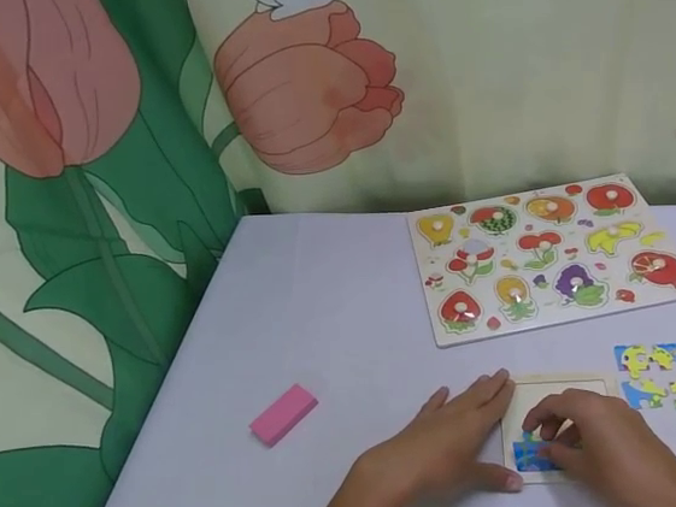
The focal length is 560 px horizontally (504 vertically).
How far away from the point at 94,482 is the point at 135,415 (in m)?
0.070

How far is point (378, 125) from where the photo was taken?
72.6cm

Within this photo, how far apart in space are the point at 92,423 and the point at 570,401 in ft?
1.371

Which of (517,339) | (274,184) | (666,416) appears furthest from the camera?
(274,184)

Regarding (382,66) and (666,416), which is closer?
(666,416)

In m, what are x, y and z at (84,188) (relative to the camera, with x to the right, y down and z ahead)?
(-0.247, -0.073, 0.613)

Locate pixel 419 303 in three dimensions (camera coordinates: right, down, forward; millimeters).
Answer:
(92, 62, 627)

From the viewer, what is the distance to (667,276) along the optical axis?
56.8 cm

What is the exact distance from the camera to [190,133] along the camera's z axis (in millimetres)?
743

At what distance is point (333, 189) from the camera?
0.808 metres

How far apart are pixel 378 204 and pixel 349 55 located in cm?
25.7

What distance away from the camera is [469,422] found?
45.6cm

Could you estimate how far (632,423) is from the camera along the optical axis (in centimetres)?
38.5

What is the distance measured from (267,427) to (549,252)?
1.206 ft

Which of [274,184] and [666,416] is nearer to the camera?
[666,416]

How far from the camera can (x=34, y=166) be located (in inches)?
21.30

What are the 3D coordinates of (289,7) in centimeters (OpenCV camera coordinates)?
(-4.9, -28.6, 59.9)

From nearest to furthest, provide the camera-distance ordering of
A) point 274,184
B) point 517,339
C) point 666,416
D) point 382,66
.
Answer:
point 666,416 → point 517,339 → point 382,66 → point 274,184

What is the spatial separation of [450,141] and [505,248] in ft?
0.558

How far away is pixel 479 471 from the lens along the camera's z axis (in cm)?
45.8

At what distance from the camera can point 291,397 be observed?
56.9cm

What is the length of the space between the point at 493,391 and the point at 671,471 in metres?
0.179
